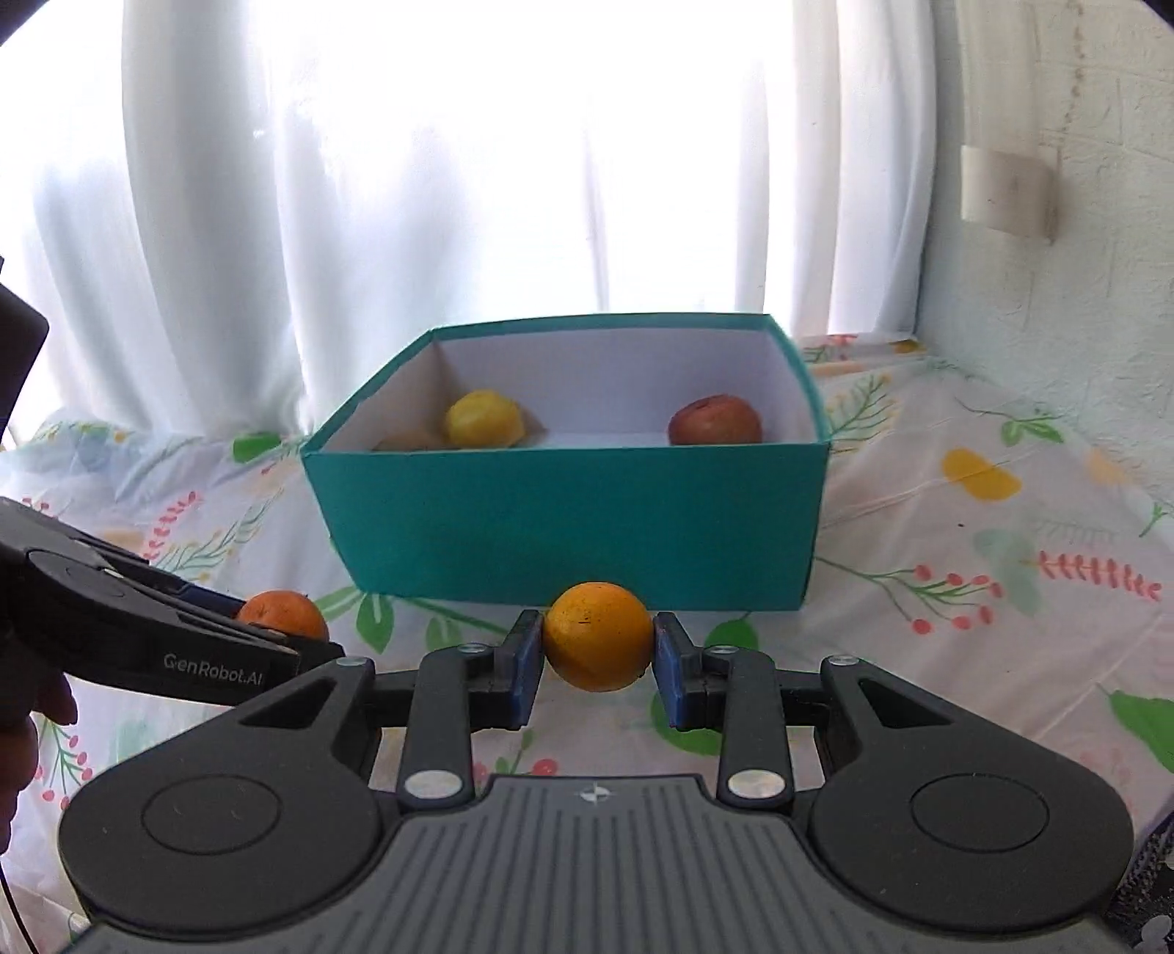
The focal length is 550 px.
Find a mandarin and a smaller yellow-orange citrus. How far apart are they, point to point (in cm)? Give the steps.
Mandarin: at (287, 613), depth ~ 18.9 cm
Smaller yellow-orange citrus: at (596, 635), depth ~ 12.1 cm
Difference in the image plane ~ 12.3 cm
Depth difference = 18.9 - 12.1 = 6.8 cm
Total distance = sqrt(difference in the image plane**2 + depth difference**2) = sqrt(12.3**2 + 6.8**2) = 14.1 cm
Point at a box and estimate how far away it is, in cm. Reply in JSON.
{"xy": [573, 529], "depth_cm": 27.4}
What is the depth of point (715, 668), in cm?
9.6
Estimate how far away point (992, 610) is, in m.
0.265
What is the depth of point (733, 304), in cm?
55.7
